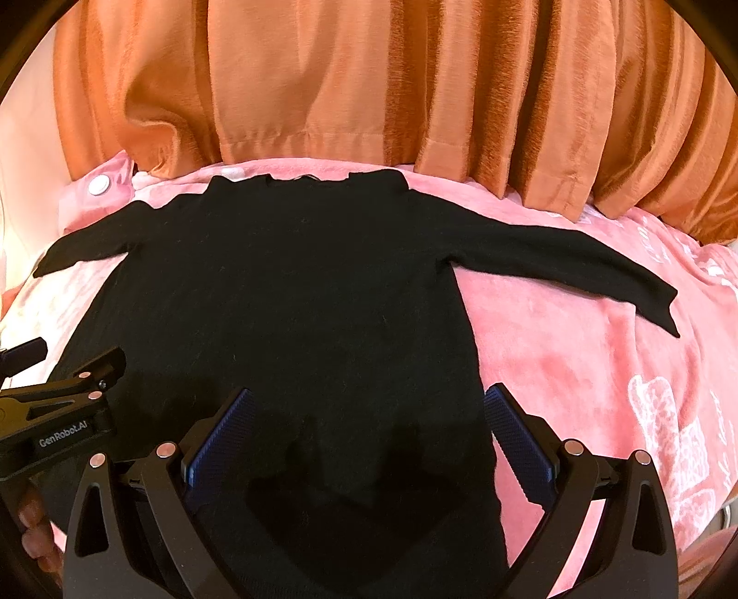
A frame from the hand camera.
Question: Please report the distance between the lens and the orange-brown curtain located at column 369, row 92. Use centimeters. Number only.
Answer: 32.0

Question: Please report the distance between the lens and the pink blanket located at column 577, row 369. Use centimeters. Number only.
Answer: 19.1

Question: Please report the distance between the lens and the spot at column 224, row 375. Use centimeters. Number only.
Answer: 17.5

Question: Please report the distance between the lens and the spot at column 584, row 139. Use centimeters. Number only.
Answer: 28.2

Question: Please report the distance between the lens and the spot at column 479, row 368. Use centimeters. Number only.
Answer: 19.4

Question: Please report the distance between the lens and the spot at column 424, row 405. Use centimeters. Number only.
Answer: 16.9

